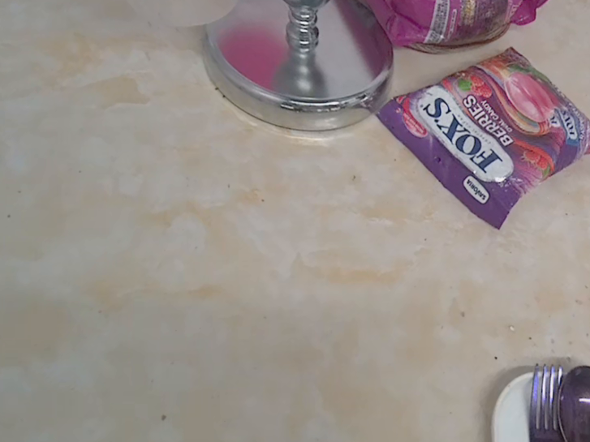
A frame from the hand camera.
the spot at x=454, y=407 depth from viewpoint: 31.7 cm
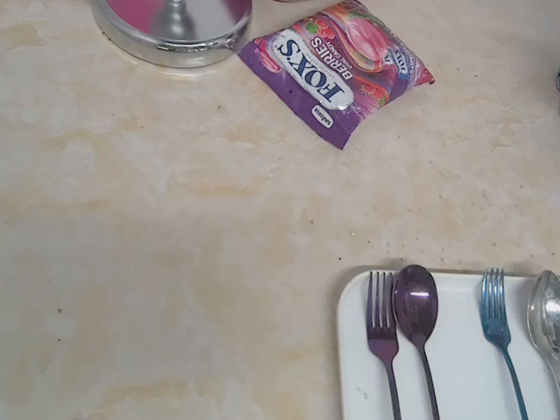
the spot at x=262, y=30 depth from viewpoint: 44.5 cm
